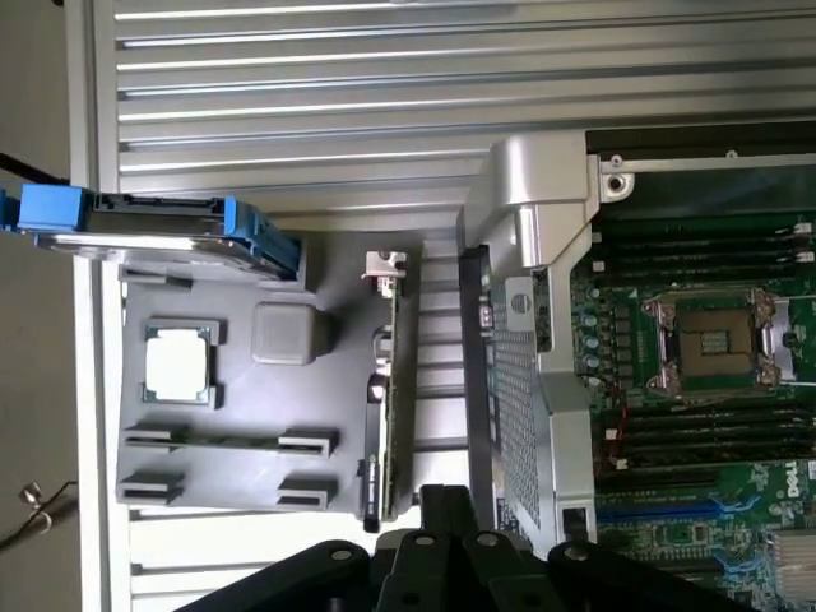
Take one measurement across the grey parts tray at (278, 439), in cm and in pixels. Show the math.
True span: about 21.6 cm
Opposite edges: (124, 364), (414, 374)
Span in the image = sqrt((414 - 124)^2 + (374 - 364)^2) = 290 px
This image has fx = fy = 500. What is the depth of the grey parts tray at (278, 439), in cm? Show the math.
Depth = focal length * true span / span in the image = 500 * 21.6 / 290 = 37.2 cm
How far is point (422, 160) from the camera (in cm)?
38.6
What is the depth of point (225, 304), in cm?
37.2
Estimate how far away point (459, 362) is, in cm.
37.5
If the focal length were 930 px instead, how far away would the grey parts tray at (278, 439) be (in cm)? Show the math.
Depth = focal length * true span / span in the image = 930 * 21.6 / 290 = 69.3 cm
